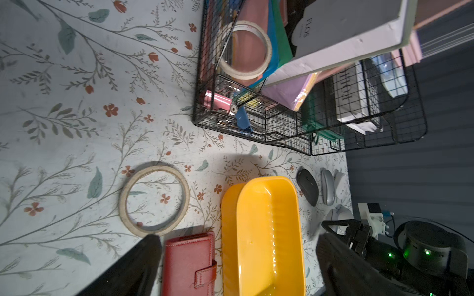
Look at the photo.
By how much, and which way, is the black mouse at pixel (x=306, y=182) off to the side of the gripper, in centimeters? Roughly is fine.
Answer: 19 to the right
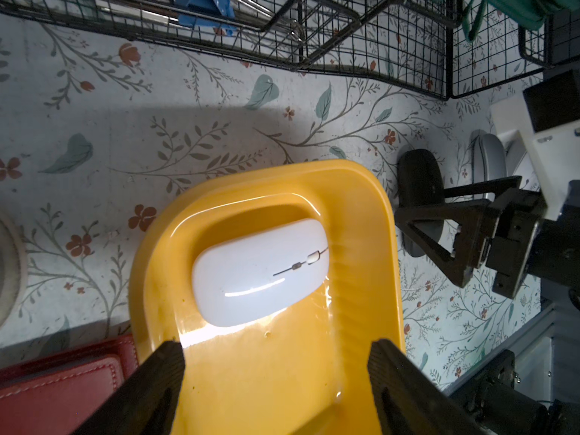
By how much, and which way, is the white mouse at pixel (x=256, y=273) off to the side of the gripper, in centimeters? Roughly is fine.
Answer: 1 to the left
